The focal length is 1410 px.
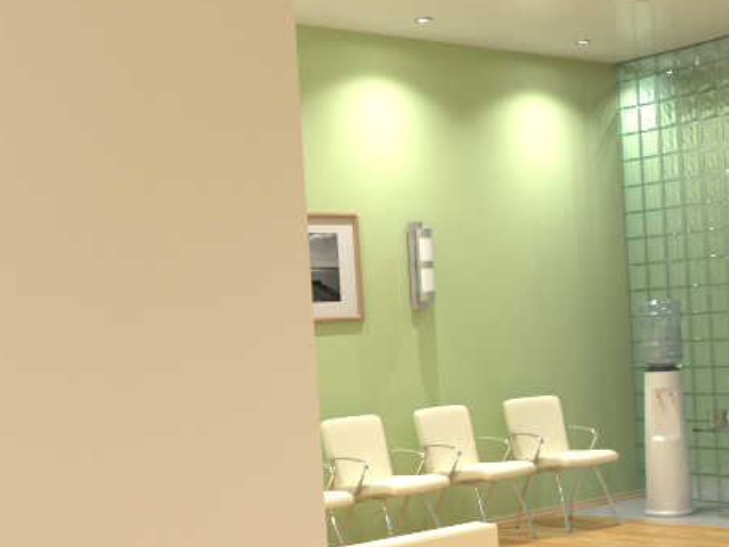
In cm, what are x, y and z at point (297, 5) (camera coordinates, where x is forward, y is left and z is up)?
(850, 39, 157)

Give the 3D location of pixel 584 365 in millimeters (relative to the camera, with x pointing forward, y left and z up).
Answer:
(10482, -1647, -691)

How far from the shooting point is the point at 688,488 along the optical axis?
967cm

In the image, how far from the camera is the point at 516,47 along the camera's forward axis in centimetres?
1006

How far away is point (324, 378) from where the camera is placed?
893 cm

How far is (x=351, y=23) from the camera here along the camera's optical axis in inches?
356

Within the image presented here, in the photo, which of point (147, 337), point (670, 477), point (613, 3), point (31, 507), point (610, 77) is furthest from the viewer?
point (610, 77)

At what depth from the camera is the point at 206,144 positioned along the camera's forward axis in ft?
11.8

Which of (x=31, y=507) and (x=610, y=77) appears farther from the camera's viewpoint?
(x=610, y=77)

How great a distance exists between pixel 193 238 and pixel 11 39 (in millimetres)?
631

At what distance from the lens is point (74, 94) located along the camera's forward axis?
338cm

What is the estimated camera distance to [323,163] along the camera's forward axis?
29.7 ft

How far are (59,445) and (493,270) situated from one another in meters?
6.86

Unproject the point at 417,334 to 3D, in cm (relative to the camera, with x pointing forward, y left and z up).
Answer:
(945, -35, -41)

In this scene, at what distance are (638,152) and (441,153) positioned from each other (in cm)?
188

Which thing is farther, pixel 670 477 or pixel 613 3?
pixel 670 477

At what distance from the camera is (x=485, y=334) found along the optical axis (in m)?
9.85

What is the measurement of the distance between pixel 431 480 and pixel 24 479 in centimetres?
545

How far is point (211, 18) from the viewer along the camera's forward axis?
143 inches

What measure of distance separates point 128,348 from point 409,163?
6.22 metres

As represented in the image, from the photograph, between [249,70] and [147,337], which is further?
[249,70]

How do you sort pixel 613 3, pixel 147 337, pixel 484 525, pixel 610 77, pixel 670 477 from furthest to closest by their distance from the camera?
1. pixel 610 77
2. pixel 670 477
3. pixel 613 3
4. pixel 484 525
5. pixel 147 337

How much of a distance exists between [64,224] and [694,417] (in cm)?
776
